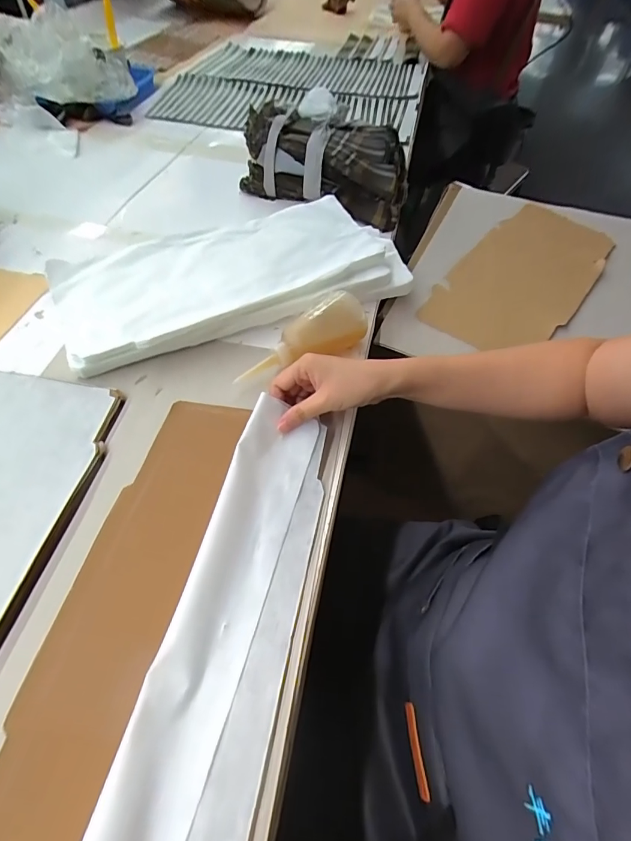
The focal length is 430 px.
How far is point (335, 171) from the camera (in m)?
0.683
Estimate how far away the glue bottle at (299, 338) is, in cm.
51.1
